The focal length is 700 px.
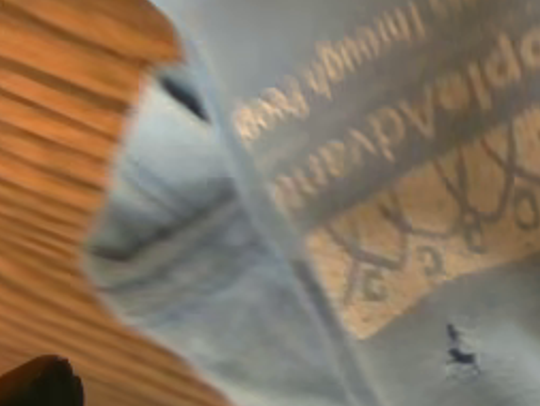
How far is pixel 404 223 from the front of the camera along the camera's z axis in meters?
0.092

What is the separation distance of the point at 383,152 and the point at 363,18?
18 mm

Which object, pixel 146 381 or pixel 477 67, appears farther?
pixel 146 381

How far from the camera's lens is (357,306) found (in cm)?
10.0

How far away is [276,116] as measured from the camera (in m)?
0.097

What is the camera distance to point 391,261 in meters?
0.095

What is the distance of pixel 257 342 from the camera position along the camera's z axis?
128 millimetres

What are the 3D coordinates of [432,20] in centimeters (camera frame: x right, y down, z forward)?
(2.0, -2.3, 8.4)

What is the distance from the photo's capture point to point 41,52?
13.6 cm

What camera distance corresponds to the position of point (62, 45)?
0.440ft

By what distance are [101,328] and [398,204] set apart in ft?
0.265

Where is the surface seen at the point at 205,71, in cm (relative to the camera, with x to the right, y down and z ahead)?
(-0.9, -1.9, 10.2)

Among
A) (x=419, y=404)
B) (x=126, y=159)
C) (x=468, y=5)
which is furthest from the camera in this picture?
(x=126, y=159)

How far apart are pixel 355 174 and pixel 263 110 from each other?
1.6 centimetres

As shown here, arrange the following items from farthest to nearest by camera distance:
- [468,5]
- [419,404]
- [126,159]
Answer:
[126,159]
[419,404]
[468,5]

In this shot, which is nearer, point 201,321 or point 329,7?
point 329,7

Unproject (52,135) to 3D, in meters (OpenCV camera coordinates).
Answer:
(-0.040, -0.013, 0.141)

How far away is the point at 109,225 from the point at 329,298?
5.6cm

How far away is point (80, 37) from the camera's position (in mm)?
132

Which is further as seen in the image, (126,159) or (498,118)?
(126,159)

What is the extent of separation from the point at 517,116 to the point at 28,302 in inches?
4.38

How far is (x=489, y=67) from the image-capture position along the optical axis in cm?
8.2
